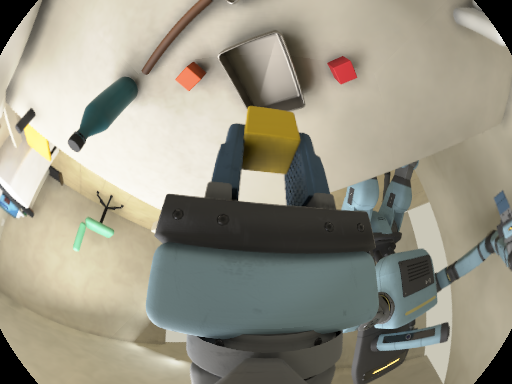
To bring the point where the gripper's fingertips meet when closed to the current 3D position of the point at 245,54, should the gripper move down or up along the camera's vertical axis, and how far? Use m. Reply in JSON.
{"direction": "up", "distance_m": 0.194}

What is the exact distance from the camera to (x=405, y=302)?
388 mm

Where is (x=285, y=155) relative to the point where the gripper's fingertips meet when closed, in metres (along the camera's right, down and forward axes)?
(0.011, 0.009, -0.015)

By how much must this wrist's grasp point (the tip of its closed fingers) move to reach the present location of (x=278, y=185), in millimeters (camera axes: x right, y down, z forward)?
(62, 13, 416)

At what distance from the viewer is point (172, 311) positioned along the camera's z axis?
0.139ft

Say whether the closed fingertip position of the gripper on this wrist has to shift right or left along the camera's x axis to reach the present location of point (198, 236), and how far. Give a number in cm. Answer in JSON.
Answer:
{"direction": "left", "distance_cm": 2.9}

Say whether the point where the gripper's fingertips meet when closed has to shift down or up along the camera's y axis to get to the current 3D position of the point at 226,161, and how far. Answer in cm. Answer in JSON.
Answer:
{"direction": "down", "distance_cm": 1.7}

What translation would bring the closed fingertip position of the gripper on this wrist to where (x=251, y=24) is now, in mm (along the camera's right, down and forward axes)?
(-15, -227, 56)

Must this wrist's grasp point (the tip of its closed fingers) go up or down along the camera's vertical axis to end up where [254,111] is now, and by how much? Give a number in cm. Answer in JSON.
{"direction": "up", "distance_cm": 2.3}

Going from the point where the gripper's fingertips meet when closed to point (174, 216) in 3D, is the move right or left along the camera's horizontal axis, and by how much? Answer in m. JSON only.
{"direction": "left", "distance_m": 0.039}

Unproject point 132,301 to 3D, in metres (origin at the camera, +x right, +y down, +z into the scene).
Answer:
(-2.562, 2.271, 2.483)

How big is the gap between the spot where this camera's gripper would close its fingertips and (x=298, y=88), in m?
0.213

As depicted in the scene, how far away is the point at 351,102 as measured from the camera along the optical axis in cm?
28.7

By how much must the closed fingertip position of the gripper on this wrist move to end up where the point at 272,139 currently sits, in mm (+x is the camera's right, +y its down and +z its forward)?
(2, 2, -25)

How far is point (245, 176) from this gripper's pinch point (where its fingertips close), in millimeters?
386

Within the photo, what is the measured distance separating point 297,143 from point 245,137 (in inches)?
1.26

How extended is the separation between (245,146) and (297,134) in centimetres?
3.4

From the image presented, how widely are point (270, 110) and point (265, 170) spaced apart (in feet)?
0.145

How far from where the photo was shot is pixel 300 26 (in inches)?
7.07

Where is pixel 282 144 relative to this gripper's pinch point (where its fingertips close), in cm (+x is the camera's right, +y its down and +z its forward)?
(0.8, 0.4, -2.2)
